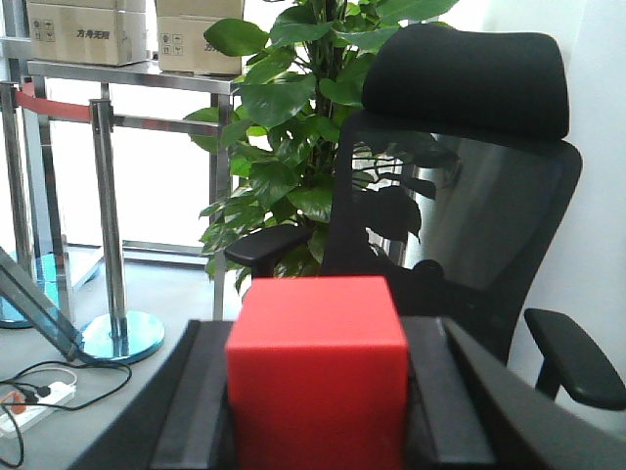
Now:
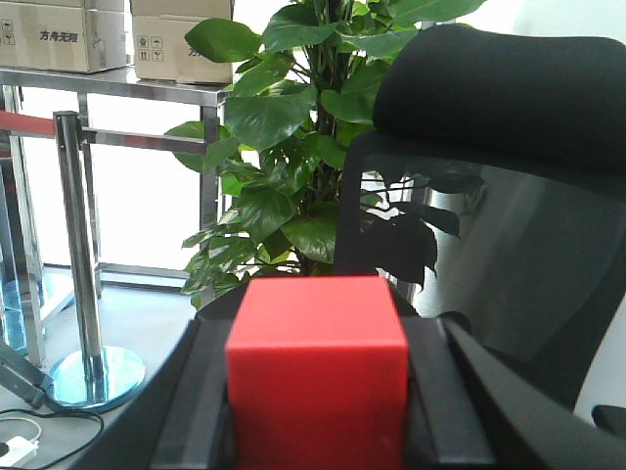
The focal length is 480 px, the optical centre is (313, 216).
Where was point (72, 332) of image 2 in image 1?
[97, 300]
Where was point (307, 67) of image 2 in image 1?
[307, 60]
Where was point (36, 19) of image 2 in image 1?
[74, 19]
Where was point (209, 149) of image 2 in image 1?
[224, 130]
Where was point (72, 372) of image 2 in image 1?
[100, 332]
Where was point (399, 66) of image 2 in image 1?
[382, 56]
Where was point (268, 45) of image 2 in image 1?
[274, 41]
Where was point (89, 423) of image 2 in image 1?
[118, 372]
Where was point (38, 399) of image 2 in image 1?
[72, 352]
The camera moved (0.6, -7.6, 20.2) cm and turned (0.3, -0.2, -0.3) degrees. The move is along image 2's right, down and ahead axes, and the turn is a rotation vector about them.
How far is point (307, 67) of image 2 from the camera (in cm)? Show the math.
Same point in image 1: (307, 60)
Lens distortion: small
Without the rotation = (307, 60) rotated by (-0.3, 0.2, 0.3) degrees = (309, 63)
Disparity in y = 63 - 67 = -4 px, too small to triangulate
Estimated depth ~ 131.0 cm
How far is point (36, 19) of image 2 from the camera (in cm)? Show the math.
Same point in image 1: (74, 19)
Lens distortion: small
Without the rotation = (74, 19) rotated by (-0.3, 0.2, 0.3) degrees = (78, 21)
Disparity in x = 78 - 36 = 42 px
Pixels from centre = 78 - 313 = -235 px
Depth = (focal length * move right - pixels from centre * move ahead) / disparity = (480 * 0.6 - (-235) * 20.2) / 42 = (288 - (-4747)) / 42 = 5035 / 42 = 119.9 cm
